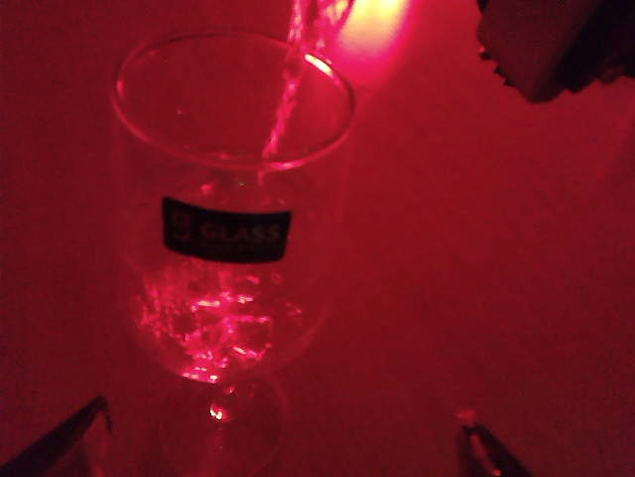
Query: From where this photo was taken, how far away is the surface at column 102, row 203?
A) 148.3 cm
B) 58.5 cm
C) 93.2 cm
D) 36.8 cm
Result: D
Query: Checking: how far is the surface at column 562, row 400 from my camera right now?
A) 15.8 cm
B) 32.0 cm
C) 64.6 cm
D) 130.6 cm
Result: B
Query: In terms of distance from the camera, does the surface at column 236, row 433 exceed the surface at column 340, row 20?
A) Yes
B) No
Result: B
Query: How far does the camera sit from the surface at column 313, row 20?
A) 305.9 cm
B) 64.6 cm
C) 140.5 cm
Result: B
